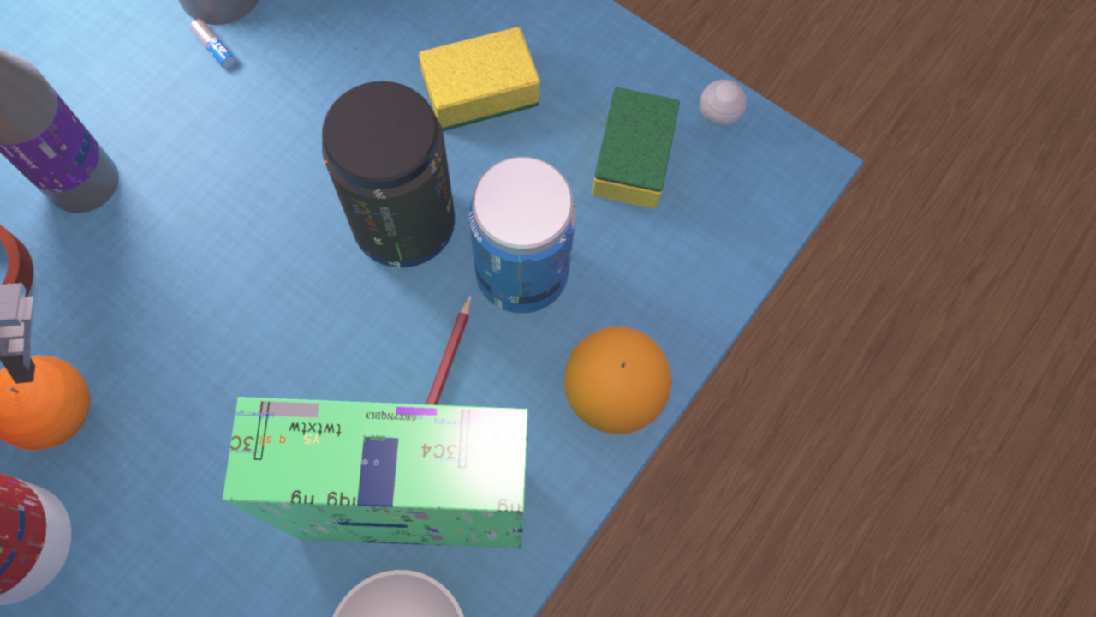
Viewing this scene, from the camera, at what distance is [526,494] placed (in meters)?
0.734

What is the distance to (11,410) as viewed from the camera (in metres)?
0.681

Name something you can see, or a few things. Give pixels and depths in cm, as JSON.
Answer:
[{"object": "battery", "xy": [212, 44], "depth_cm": 84.5}, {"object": "jar", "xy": [522, 234], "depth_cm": 66.1}]

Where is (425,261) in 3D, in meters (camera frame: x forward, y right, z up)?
(0.788, -0.101, 0.038)

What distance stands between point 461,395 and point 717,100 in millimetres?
330

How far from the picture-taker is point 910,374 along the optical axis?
1.649 meters

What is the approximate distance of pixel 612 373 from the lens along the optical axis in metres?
0.691

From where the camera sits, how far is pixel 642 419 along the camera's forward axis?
0.701 meters

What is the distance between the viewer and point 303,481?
21.02 inches

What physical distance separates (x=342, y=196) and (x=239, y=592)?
0.300 m

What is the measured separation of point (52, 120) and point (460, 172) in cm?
31.3

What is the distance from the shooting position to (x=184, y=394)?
0.752 meters

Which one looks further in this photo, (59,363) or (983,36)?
(983,36)

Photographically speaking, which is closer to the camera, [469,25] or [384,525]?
[384,525]

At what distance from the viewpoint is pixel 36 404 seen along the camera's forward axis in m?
0.684

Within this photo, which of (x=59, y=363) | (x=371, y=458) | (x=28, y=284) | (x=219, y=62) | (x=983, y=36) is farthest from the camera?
(x=983, y=36)

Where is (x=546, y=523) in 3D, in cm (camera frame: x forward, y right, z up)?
(72.7, -0.1, -16.3)

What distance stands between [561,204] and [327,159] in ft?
0.548
